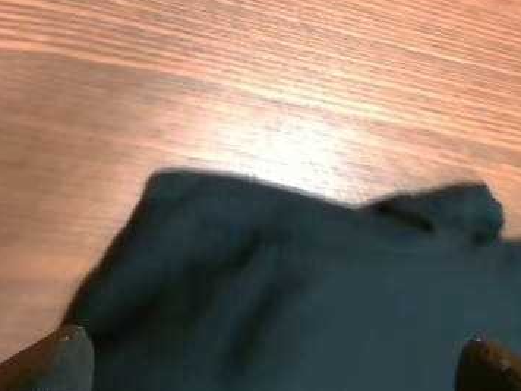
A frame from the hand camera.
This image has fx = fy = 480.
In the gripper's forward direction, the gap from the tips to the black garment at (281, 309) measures 4.4 in.
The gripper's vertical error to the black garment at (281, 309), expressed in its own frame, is 3.4 in down.
